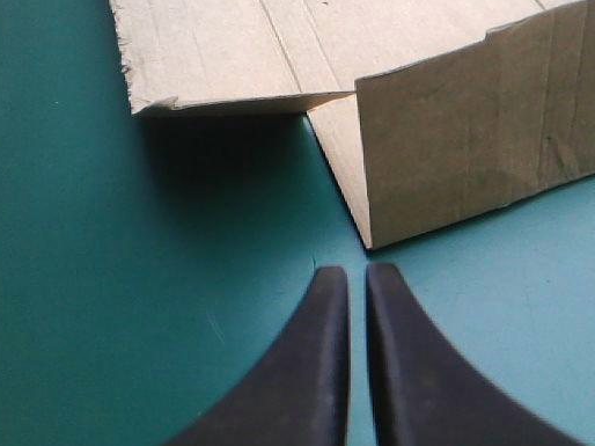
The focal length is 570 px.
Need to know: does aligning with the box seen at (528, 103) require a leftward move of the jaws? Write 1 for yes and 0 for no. 0
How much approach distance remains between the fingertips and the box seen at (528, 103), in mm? Roughly 149mm ahead of the tips.
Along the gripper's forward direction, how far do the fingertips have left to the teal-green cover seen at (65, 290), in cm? The teal-green cover seen at (65, 290): 14.1cm.
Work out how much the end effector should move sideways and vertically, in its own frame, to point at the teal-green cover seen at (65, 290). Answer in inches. It's 5.5in to the left and 3.5in down.
